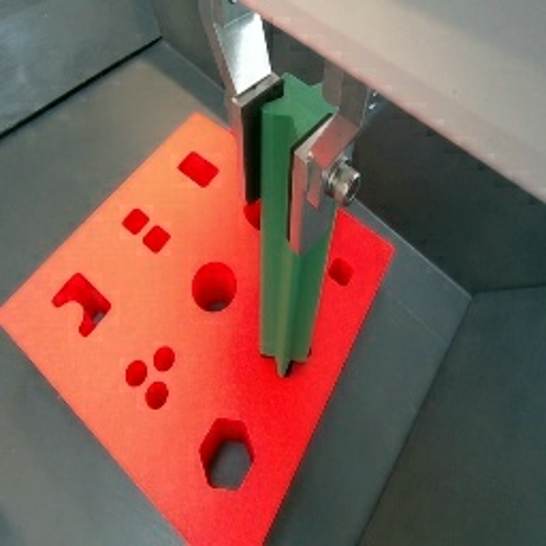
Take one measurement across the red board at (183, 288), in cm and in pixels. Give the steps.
Actual size: about 22.7 cm
Edges: (100, 207), (317, 421)
Size in the image = sqrt((317 - 100)^2 + (421 - 207)^2) = 305 px
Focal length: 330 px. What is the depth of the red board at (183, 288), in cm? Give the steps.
Depth = focal length * actual size / size in the image = 330 * 22.7 / 305 = 24.6 cm
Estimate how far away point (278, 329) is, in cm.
21.3
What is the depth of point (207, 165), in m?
0.327
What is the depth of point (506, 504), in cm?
19.6
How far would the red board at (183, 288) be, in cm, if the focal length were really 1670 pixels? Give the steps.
Depth = focal length * actual size / size in the image = 1670 * 22.7 / 305 = 124.3 cm
